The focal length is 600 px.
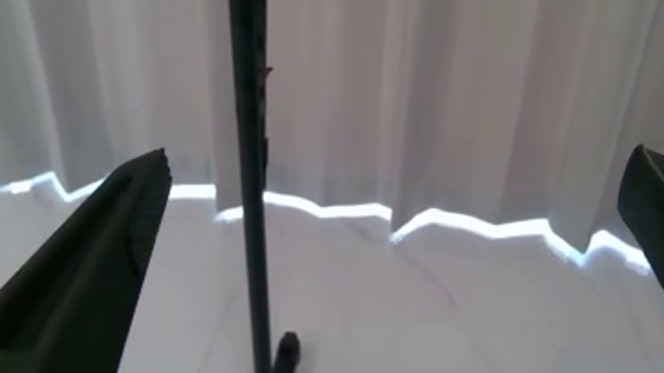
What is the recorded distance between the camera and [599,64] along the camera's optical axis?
3.849ft

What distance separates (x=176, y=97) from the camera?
52.92 inches

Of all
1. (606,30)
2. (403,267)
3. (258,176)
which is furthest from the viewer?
(403,267)

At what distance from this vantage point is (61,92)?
53.22 inches

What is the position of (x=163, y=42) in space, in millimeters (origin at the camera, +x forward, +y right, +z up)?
(1280, -356, 307)

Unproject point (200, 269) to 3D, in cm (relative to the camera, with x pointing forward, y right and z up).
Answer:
(124.3, -26.9, -17.4)

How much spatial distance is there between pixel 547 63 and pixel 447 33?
214 millimetres

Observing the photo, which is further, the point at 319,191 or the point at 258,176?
the point at 319,191

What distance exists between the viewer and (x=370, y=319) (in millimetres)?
1154

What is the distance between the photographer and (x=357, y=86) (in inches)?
50.55

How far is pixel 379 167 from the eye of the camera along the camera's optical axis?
4.513ft

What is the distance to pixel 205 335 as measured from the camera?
3.597 feet

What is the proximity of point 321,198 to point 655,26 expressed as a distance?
2.617 feet

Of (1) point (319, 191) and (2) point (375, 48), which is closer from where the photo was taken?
(2) point (375, 48)

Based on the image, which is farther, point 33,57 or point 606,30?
point 33,57

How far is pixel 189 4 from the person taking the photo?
4.017 ft

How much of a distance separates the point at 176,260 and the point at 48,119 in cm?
46.5

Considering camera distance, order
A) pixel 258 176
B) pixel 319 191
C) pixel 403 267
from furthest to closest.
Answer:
pixel 319 191 → pixel 403 267 → pixel 258 176

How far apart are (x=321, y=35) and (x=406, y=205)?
0.434 metres

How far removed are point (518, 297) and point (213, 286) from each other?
2.059ft

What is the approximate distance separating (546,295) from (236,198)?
721 mm

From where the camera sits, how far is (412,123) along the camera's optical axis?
1286mm

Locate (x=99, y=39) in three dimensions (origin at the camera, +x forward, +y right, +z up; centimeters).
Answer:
(131.3, -50.6, 32.3)
